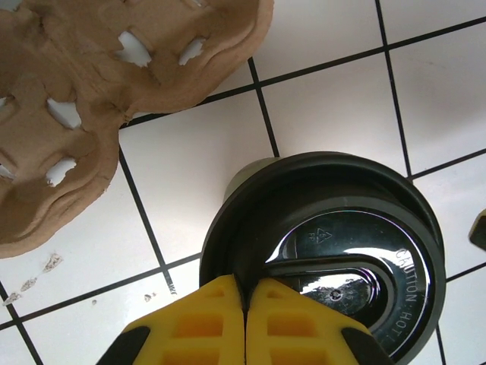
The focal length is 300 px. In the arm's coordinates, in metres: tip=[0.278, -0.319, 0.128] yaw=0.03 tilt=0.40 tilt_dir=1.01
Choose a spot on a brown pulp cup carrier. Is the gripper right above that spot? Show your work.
Brown pulp cup carrier: pixel (61, 47)
Going straight down, the gripper lands at: (206, 211)
Error right in the image: about -0.069 m
Error up in the image: about 0.091 m
Image right, in the arm's axes = (cos(yaw), sin(yaw)) = (cos(0.03), sin(0.03)) = (1.000, 0.030)
Image up, in the arm's axes = (-sin(yaw), cos(yaw)) = (-0.030, 1.000)
Move = error right * image right + error up * image up = -0.069 * (1.000, 0.030) + 0.091 * (-0.030, 1.000) = (-0.072, 0.089) m
Target = tip + move = (0.278, -0.319) + (-0.072, 0.089) = (0.206, -0.230) m
Distance to move = sqrt((-0.072)^2 + 0.089^2) = 0.114 m
Lined up (within 0.02 m)? 0.114 >= 0.02, so no
